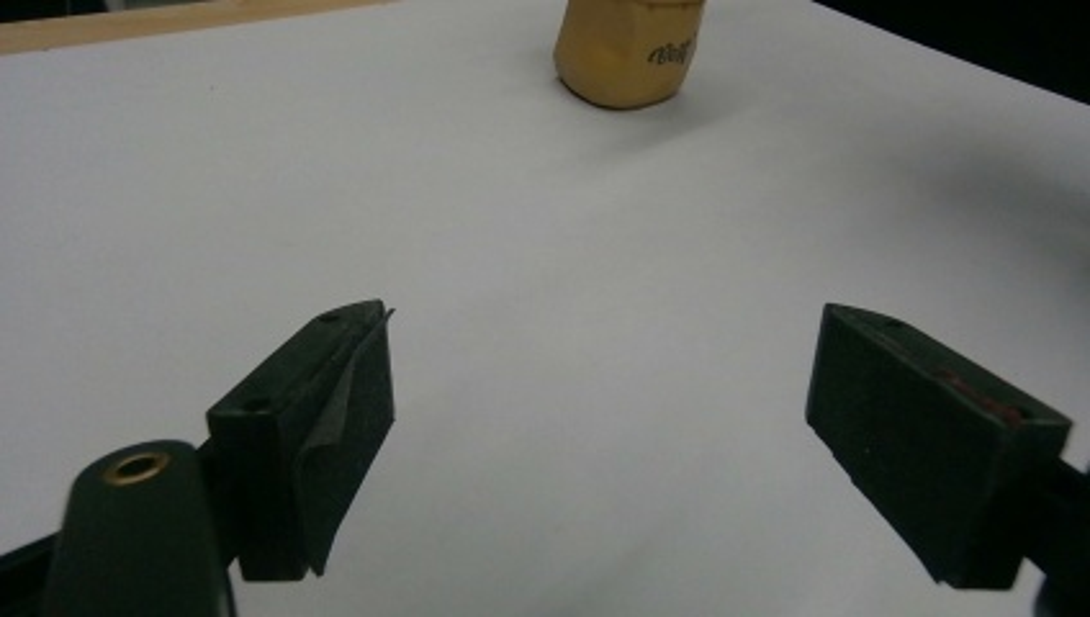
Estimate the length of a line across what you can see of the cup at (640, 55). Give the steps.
True span ≈ 8.2 cm
Edges: (553, 55), (692, 55)
Apparent span = 692 - 553 = 139 px
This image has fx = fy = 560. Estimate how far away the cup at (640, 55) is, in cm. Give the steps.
Distance = focal length * true span / apparent span = 560 * 8.2 / 139 = 33.0 cm
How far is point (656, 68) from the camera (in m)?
0.317
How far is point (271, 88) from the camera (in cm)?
30.1
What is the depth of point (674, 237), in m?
0.255
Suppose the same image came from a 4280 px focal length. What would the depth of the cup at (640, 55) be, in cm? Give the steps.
Distance = focal length * true span / apparent span = 4280 * 8.2 / 139 = 252.5 cm
